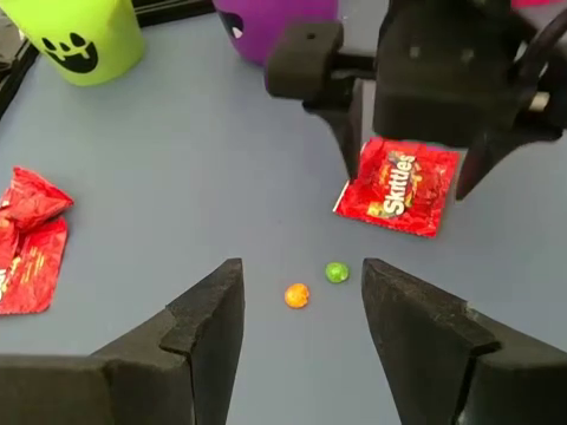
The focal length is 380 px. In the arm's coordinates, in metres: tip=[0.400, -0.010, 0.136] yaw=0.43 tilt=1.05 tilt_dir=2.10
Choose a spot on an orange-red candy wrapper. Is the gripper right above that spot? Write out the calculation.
Orange-red candy wrapper: at (14, 288)
Going straight down, the gripper lands at: (331, 405)
Offset right in the picture ≈ -0.236 m
Offset up in the picture ≈ 0.092 m
Picture right, in the arm's axes = (cos(yaw), sin(yaw)) = (cos(0.43), sin(0.43)) = (0.909, 0.417)
Picture up, in the arm's axes = (-sin(yaw), cos(yaw)) = (-0.417, 0.909)
Move = offset right * picture right + offset up * picture up = -0.236 * (0.909, 0.417) + 0.092 * (-0.417, 0.909) = (-0.253, -0.015) m
New position = tip + move = (0.400, -0.010) + (-0.253, -0.015) = (0.147, -0.025) m
Length of the move = sqrt((-0.253)^2 + (-0.015)^2) = 0.253 m
Lined up (within 0.02 m)? 0.253 >= 0.02, so no
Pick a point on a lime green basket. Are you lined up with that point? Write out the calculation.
Lime green basket: at (83, 33)
Going straight down, the gripper lands at: (331, 405)
Offset right in the picture ≈ -0.224 m
Offset up in the picture ≈ 0.359 m
Picture right, in the arm's axes = (cos(yaw), sin(yaw)) = (cos(0.43), sin(0.43)) = (0.909, 0.417)
Picture up, in the arm's axes = (-sin(yaw), cos(yaw)) = (-0.417, 0.909)
Move = offset right * picture right + offset up * picture up = -0.224 * (0.909, 0.417) + 0.359 * (-0.417, 0.909) = (-0.353, 0.233) m
New position = tip + move = (0.400, -0.010) + (-0.353, 0.233) = (0.047, 0.223) m
Length of the move = sqrt((-0.353)^2 + 0.233^2) = 0.423 m
Lined up (within 0.02 m)? 0.423 >= 0.02, so no
